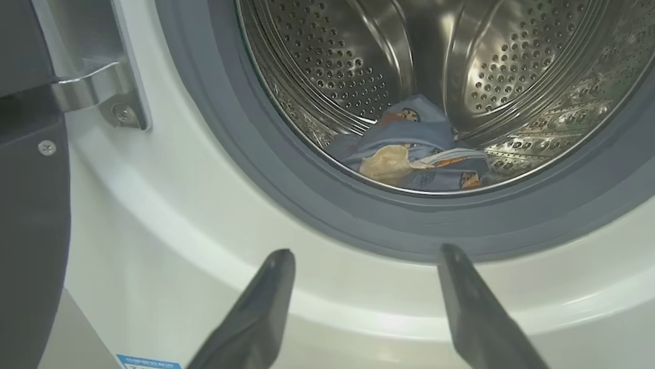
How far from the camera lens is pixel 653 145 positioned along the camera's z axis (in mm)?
190

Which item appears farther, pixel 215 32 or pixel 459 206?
pixel 459 206

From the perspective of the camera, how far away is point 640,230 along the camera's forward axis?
0.22m

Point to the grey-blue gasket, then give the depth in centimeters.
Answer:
(317,186), 24.5 centimeters

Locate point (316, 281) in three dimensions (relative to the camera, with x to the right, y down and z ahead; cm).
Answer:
(-0.8, 7.7, 28.5)

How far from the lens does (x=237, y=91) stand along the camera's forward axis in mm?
206

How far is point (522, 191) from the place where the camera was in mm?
264

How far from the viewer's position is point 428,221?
0.27 meters

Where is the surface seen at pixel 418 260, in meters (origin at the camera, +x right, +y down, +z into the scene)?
(0.068, 0.057, 0.262)

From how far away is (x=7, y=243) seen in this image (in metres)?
0.17

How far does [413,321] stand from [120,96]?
260 millimetres

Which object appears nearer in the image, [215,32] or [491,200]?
[215,32]

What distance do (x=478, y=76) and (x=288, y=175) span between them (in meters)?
0.35

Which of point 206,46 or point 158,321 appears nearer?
point 206,46

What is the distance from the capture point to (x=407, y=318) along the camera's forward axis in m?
0.29

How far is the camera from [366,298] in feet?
0.95

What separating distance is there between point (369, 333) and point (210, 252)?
14.2 cm

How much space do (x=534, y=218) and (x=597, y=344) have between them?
0.14 m

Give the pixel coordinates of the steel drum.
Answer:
(531, 30)
